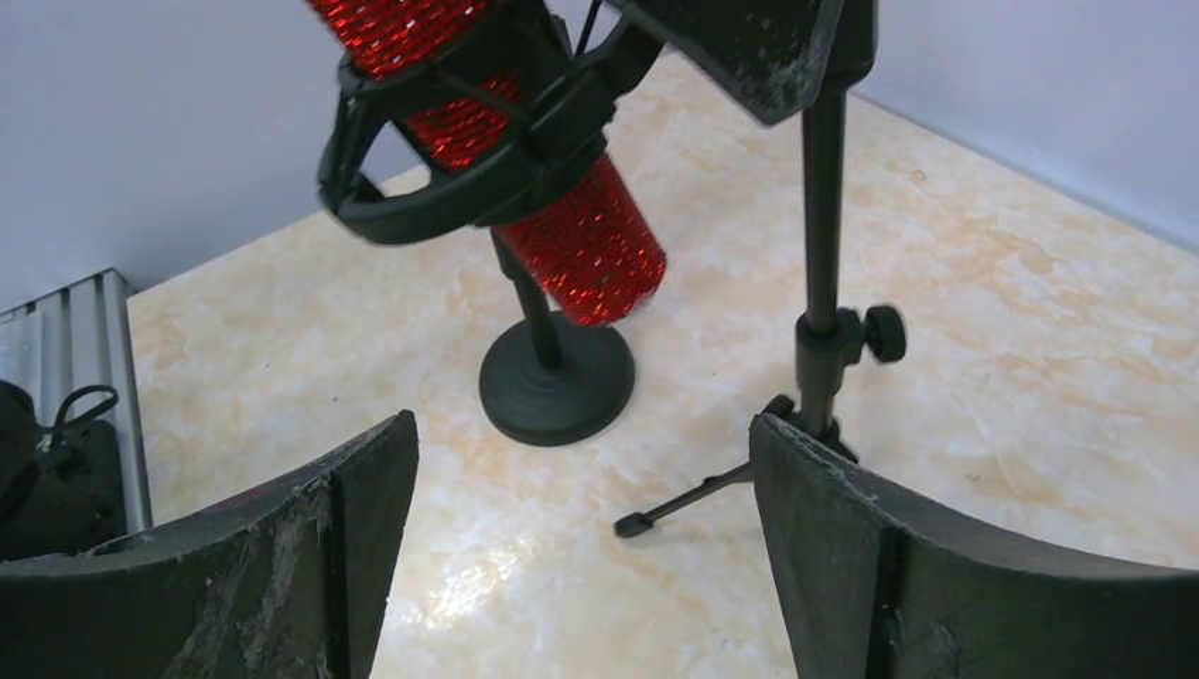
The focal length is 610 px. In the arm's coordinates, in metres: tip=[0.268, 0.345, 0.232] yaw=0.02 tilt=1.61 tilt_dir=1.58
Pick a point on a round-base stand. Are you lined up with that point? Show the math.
Round-base stand: pixel (553, 385)
Going straight down, the gripper lands at: (641, 673)
Gap right in the image ≈ -0.050 m
Gap up in the image ≈ 0.173 m
Image right, in the arm's axes = (cos(yaw), sin(yaw)) = (cos(0.02), sin(0.02)) = (1.000, 0.020)
Image up, in the arm's axes = (-sin(yaw), cos(yaw)) = (-0.020, 1.000)
Move = gap right × image right + gap up × image up = -0.050 × (1.000, 0.020) + 0.173 × (-0.020, 1.000) = (-0.053, 0.172) m
Target = tip + move = (0.268, 0.345) + (-0.053, 0.172) = (0.215, 0.517) m
Distance to move = √((-0.053)² + 0.172²) = 0.180 m
Lined up (within 0.02 m)? 0.180 ≥ 0.02, so no
